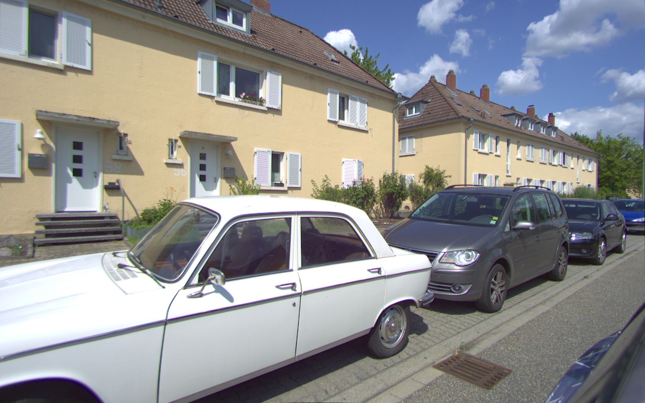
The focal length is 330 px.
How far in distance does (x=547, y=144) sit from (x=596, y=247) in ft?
91.3

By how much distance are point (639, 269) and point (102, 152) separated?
1318 cm

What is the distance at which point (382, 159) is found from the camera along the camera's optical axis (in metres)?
16.7

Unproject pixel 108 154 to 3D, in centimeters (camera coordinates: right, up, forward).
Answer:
(-584, 116, 927)

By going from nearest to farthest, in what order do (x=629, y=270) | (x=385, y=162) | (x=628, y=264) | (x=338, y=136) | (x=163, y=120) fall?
(x=629, y=270) < (x=628, y=264) < (x=163, y=120) < (x=338, y=136) < (x=385, y=162)

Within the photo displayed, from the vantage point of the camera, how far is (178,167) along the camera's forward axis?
10499 millimetres

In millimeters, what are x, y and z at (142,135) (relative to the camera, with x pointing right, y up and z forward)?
(-5165, 1770, 9824)

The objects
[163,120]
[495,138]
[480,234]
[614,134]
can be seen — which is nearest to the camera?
[480,234]

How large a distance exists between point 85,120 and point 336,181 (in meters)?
9.29

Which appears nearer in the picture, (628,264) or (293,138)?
(628,264)

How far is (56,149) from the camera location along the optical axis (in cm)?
854

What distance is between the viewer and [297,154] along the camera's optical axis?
13.3 metres

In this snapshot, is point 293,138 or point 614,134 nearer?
point 293,138

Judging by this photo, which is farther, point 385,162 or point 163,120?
point 385,162

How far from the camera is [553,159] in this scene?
101ft

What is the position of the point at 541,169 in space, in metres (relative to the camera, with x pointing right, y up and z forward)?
(19.56, 2.43, 29.30)

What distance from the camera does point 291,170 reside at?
43.1ft

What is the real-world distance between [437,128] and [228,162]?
16988 millimetres

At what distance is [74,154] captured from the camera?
8950mm

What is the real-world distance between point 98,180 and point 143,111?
2.27 meters

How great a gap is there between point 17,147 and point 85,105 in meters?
1.83

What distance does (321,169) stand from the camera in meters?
14.2

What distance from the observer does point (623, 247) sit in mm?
9018
